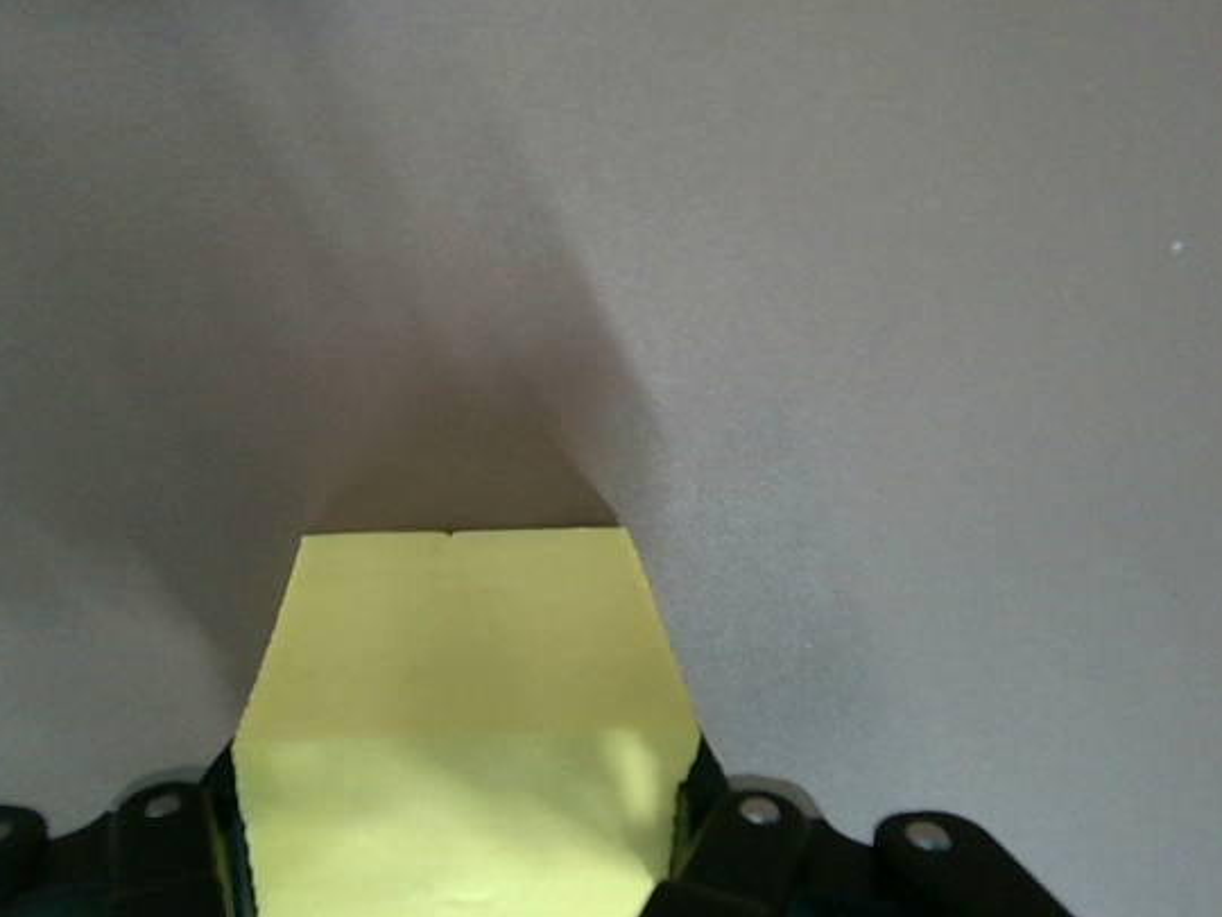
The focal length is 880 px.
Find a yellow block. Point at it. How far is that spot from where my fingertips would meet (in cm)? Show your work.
Where the fingertips would meet: at (477, 753), depth: about 16.4 cm
Yellow block: at (467, 741), depth: about 10.9 cm
Ahead = object depth - fingertip depth = 10.9 - 16.4 = -5.5 cm
Right of the fingertips: about 0.2 cm
Down from the fingertips: about -2.2 cm
Total distance = sqrt(ahead^2 + right^2 + down^2) = sqrt((-5.5)^2 + 0.2^2 + (-2.2)^2) = 5.9 cm
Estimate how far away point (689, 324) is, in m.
0.161
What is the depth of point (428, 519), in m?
0.167
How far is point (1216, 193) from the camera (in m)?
0.165
